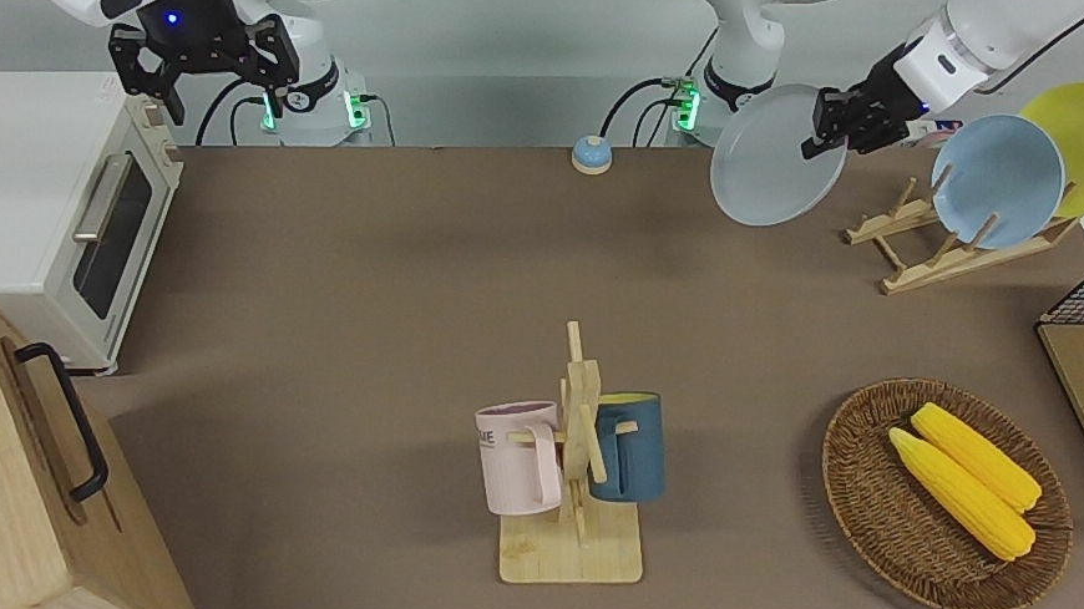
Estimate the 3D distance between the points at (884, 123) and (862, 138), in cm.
3.4
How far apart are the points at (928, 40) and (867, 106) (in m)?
0.109
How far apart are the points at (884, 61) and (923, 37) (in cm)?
7.4
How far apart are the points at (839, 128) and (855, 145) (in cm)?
4.4
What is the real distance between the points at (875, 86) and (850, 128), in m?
0.061
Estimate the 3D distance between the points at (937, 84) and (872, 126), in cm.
13.8
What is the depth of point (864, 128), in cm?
87.1
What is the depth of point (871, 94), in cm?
81.4
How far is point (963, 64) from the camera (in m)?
0.732
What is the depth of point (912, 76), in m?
0.725
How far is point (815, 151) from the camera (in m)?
0.912
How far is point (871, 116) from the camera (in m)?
0.838
